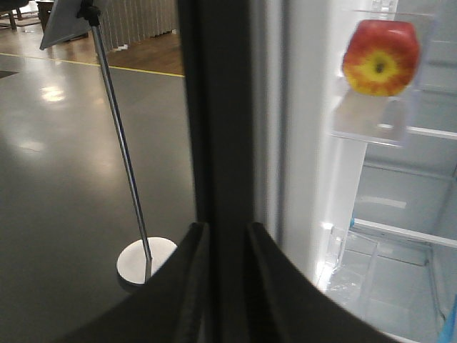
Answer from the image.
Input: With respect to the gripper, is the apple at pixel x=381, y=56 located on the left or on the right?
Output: Right
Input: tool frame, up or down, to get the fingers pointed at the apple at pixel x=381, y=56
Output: Up
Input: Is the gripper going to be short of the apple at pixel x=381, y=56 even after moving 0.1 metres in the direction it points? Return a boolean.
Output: True
